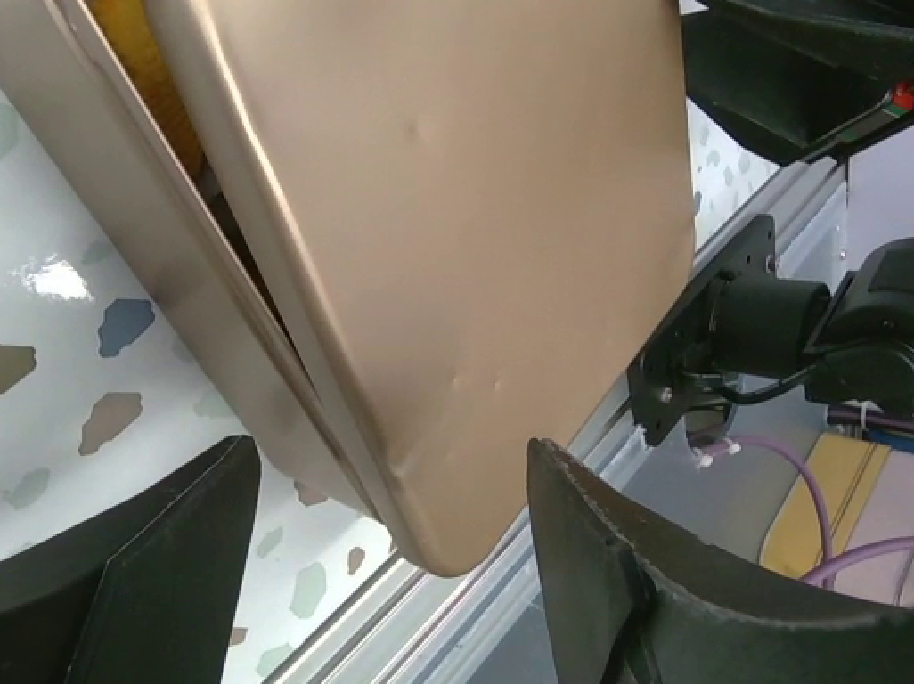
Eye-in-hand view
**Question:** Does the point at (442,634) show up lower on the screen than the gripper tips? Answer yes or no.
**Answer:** Yes.

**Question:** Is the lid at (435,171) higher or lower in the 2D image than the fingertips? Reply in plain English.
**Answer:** The lid at (435,171) is higher in the 2D image.

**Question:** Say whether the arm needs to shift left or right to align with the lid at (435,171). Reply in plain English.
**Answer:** The lateral correction needed for the lid at (435,171) is to the right.

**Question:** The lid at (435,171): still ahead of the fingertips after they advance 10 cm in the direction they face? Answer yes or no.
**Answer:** No.

